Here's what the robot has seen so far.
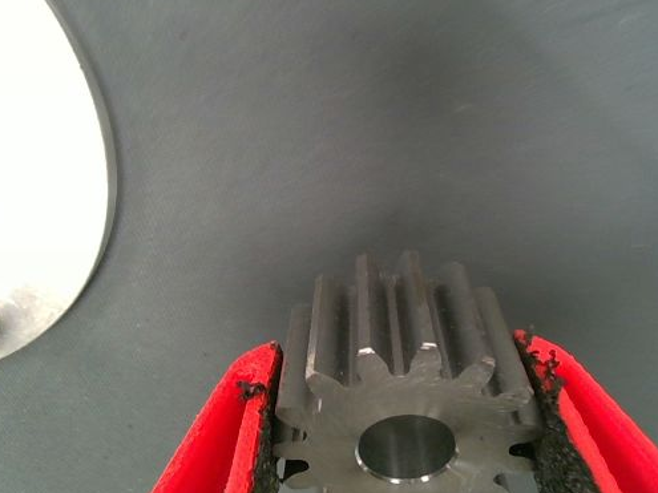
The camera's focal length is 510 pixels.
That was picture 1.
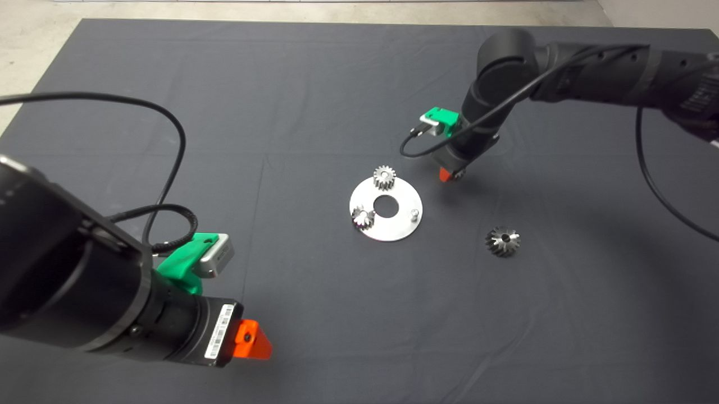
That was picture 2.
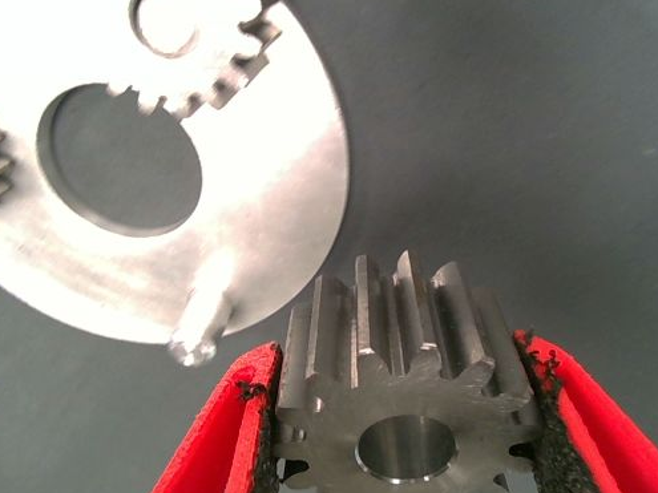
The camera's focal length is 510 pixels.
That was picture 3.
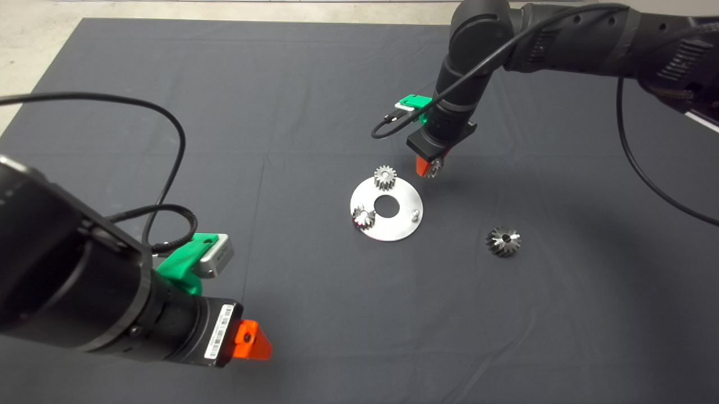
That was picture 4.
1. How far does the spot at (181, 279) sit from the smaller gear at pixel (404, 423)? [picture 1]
That's roughly 9.3 cm.
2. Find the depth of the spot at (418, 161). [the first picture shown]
Roughly 14.1 cm.
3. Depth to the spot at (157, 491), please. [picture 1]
Approximately 6.5 cm.
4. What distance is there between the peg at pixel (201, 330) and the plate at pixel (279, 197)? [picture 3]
~4.8 cm
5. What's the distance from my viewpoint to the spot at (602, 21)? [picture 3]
That's 13.6 cm.
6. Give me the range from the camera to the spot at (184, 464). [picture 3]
It's roughly 6.8 cm from the lens.
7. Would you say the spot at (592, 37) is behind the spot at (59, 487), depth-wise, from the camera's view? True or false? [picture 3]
False.
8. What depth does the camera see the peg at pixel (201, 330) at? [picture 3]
Roughly 16.1 cm.
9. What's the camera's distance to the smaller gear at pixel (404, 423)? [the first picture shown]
That's 8.5 cm.
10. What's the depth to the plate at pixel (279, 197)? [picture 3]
I'd say 15.9 cm.
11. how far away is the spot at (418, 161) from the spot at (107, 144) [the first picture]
I get 8.2 cm.
